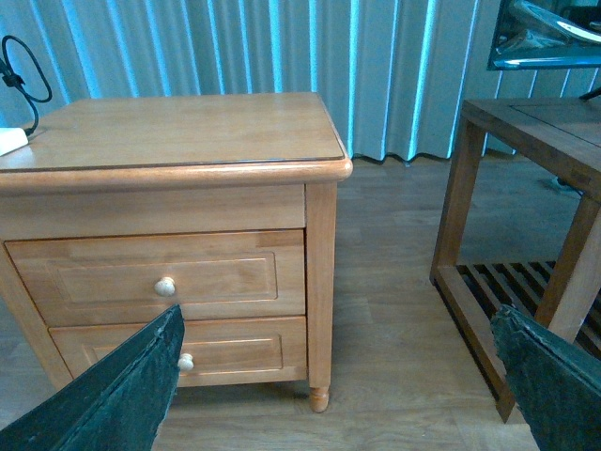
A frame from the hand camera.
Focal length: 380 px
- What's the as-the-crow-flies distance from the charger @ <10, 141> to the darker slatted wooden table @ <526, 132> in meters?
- 0.719 metres
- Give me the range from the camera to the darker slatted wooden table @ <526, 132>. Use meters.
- 0.575 metres
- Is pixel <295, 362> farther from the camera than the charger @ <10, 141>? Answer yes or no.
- yes
